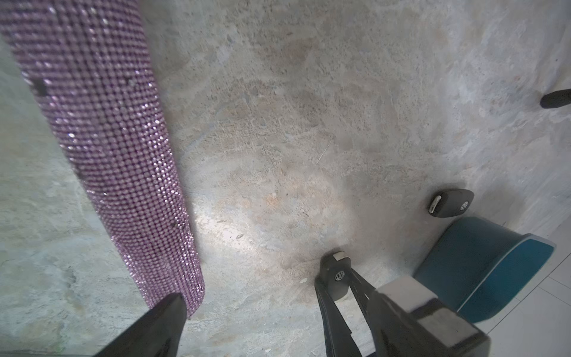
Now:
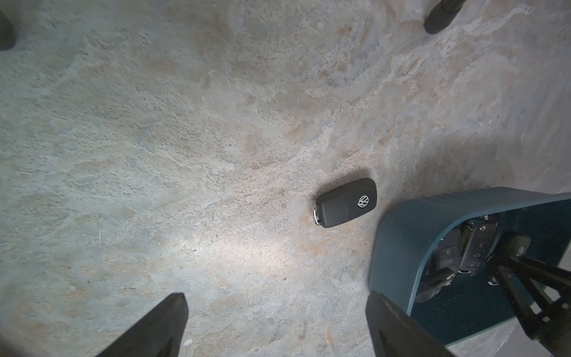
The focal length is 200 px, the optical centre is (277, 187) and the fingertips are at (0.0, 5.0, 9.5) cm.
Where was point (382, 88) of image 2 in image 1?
[504, 129]
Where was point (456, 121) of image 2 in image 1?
[513, 173]
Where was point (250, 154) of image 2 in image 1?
[432, 137]
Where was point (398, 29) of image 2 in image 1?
[532, 94]
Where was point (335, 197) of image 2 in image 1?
[455, 196]
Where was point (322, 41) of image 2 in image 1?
[506, 78]
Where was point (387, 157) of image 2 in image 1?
[477, 180]
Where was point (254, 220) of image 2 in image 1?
[401, 191]
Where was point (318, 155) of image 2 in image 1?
[455, 159]
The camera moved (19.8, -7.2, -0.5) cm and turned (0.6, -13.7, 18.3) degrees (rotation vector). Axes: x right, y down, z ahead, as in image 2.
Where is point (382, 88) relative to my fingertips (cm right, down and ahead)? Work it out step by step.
Same point in image 1: (504, 129)
Lens distortion: small
Corrected for the turn = (504, 129) rotated by (-0.6, 13.7, -18.3) degrees = (606, 5)
Disparity in x = 606 - 382 = 224 px
Pixels from centre = 606 - 277 = 329 px
Depth = (focal length * move right - pixels from centre * move ahead) / disparity = (200 * 19.8 - 329 * (-0.5)) / 224 = (3960 - (-164.5)) / 224 = 4124.5 / 224 = 18.4 cm
Right of the camera ~ 9.6 cm
Down from the camera ~ -8.5 cm
From the fingertips = (right, down, depth) - fingertips = (9.6, -8.5, 18.4) - (0.0, 5.0, 9.5) = (9.6, -13.5, 8.9) cm
Would closing now pinch that exact spot? no
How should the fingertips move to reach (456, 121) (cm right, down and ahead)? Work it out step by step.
Same point in image 1: (513, 173)
Lens distortion: small
Corrected for the turn = (513, 173) rotated by (-0.6, 13.7, -18.3) degrees = (647, 55)
Disparity in x = 647 - 456 = 191 px
Pixels from centre = 647 - 277 = 370 px
Depth = (focal length * move right - pixels from centre * move ahead) / disparity = (200 * 19.8 - 370 * (-0.5)) / 191 = (3960 - (-185)) / 191 = 4145 / 191 = 21.7 cm
Right of the camera ~ 19.5 cm
Down from the camera ~ -6.7 cm
From the fingertips = (right, down, depth) - fingertips = (19.5, -6.7, 21.7) - (0.0, 5.0, 9.5) = (19.5, -11.7, 12.2) cm
Would closing now pinch that exact spot? no
